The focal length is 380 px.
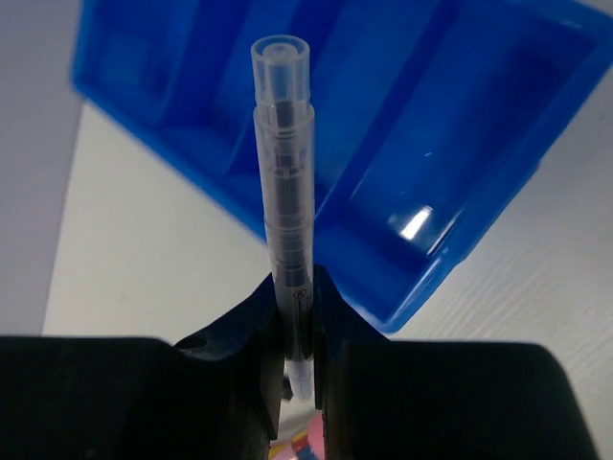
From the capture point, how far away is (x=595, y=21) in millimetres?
161

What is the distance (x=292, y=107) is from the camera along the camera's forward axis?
0.241 feet

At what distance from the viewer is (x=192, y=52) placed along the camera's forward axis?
299 millimetres

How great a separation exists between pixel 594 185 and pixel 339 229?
0.177 m

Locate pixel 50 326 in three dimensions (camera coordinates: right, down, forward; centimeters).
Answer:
(-42.9, 16.1, 60.2)

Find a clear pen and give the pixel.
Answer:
(284, 162)

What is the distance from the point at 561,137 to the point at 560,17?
9.8 centimetres

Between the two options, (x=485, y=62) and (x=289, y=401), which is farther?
(x=289, y=401)

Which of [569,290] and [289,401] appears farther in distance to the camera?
[289,401]

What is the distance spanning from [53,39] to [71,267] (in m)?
0.307

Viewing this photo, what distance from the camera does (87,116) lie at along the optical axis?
45.7 cm

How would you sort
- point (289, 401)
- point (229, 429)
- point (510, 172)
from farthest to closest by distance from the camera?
point (289, 401), point (510, 172), point (229, 429)

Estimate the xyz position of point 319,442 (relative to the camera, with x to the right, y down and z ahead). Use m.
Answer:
(0.004, 0.197, 0.342)

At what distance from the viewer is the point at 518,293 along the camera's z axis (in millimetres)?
274

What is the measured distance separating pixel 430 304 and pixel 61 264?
1.731 ft

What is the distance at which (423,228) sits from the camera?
0.290m

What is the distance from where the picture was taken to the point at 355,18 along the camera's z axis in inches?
10.97

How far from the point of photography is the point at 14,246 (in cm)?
49.1
